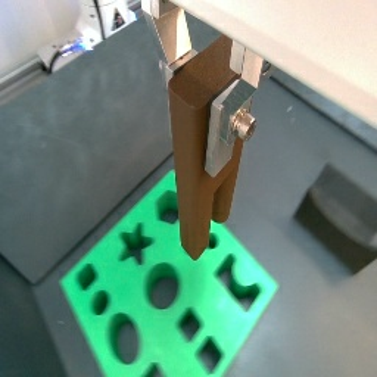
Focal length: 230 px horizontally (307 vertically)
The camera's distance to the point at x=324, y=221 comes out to 15.2 inches.
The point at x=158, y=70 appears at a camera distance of 18.9 inches.
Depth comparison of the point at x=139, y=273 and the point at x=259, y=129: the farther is the point at x=259, y=129.
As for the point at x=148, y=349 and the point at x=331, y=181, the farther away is the point at x=331, y=181.
